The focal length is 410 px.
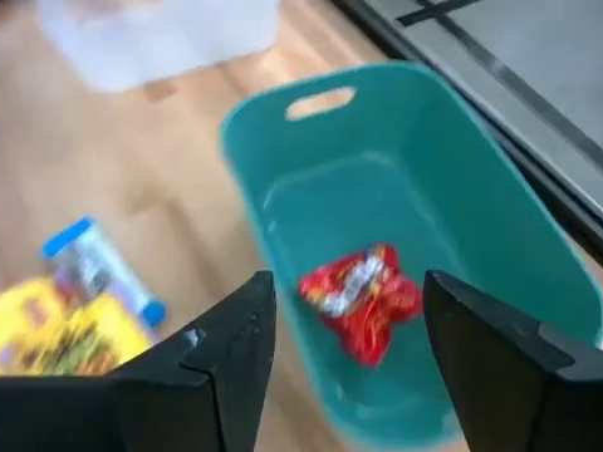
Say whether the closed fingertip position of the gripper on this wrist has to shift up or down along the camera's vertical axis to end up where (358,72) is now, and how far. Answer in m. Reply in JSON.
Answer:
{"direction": "up", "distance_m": 0.116}

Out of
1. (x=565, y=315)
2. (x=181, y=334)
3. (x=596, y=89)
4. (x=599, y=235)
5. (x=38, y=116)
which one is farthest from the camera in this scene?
(x=596, y=89)

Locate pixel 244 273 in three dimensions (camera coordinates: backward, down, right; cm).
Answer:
(-27.8, 3.2, -3.8)

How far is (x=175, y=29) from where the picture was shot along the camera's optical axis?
0.33 m

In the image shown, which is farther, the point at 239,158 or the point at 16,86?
the point at 16,86

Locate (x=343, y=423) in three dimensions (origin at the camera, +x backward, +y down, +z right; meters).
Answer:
(-0.163, 0.079, 0.017)

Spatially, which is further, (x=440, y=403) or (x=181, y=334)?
(x=440, y=403)

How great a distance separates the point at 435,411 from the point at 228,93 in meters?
0.29

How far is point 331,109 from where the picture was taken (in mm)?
274

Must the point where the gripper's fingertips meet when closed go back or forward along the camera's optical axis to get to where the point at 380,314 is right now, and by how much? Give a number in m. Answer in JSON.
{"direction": "forward", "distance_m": 0.136}

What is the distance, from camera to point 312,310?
0.26 metres

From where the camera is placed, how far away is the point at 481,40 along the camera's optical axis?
5.569 feet

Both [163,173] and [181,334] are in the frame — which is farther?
[163,173]

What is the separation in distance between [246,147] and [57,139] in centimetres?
17.5

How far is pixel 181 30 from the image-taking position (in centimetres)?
33.1

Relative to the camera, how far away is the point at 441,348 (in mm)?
96

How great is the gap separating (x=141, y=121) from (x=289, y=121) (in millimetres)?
144

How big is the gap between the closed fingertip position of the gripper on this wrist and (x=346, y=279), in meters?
0.15

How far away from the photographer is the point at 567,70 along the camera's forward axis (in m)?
1.63

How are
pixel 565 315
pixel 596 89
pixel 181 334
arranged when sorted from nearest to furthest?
1. pixel 181 334
2. pixel 565 315
3. pixel 596 89

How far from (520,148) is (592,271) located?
0.11 metres

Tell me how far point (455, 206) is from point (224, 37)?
238 millimetres

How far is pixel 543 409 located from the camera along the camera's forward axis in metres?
0.06

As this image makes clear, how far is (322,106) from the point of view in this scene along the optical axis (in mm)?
308

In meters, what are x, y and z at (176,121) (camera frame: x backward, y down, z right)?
(-0.341, -0.086, -0.102)

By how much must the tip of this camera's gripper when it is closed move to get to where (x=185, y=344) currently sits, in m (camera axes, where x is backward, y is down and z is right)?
(0.042, 0.001, -0.035)

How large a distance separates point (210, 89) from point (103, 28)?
8.9 cm
